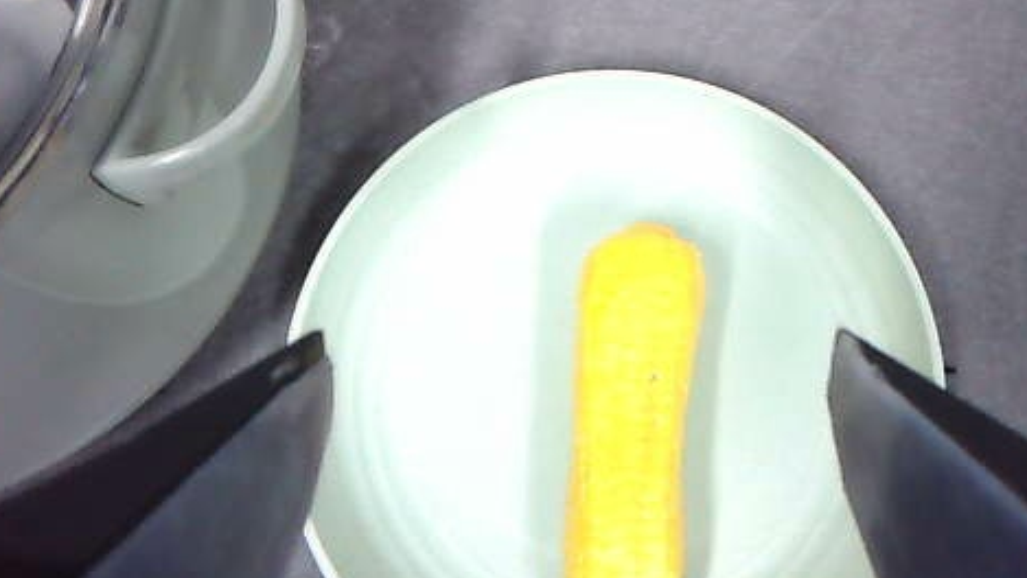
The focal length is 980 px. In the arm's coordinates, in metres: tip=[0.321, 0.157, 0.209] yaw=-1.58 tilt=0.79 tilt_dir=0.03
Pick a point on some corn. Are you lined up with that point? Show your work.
Corn: at (631, 410)
Going straight down, the gripper lands at: (593, 486)
Error right in the picture ≈ 0.011 m
Error up in the picture ≈ 0.021 m
Picture right, in the arm's axes = (cos(yaw), sin(yaw)) = (cos(-1.58), sin(-1.58)) = (-0.009, -1.000)
Picture up, in the arm's axes = (-sin(yaw), cos(yaw)) = (1.000, -0.009)
Move = error right × picture right + error up × picture up = 0.011 × (-0.009, -1.000) + 0.021 × (1.000, -0.009) = (0.021, -0.011) m
Goal = tip + move = (0.321, 0.157) + (0.021, -0.011) = (0.342, 0.146) m
Length of the move = √(0.021² + (-0.011)²) = 0.024 m
Lined up (within 0.02 m)? 0.024 ≥ 0.02, so no
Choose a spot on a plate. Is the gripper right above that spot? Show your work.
Plate: at (436, 347)
Going straight down, the gripper lands at: (593, 486)
Error right in the picture ≈ -0.052 m
Error up in the picture ≈ 0.047 m
Picture right, in the arm's axes = (cos(yaw), sin(yaw)) = (cos(-1.58), sin(-1.58)) = (-0.009, -1.000)
Picture up, in the arm's axes = (-sin(yaw), cos(yaw)) = (1.000, -0.009)
Move = error right × picture right + error up × picture up = -0.052 × (-0.009, -1.000) + 0.047 × (1.000, -0.009) = (0.047, 0.052) m
Goal = tip + move = (0.321, 0.157) + (0.047, 0.052) = (0.368, 0.209) m
Length of the move = √(0.047² + 0.052²) = 0.070 m
Lined up (within 0.02 m)? 0.070 ≥ 0.02, so no
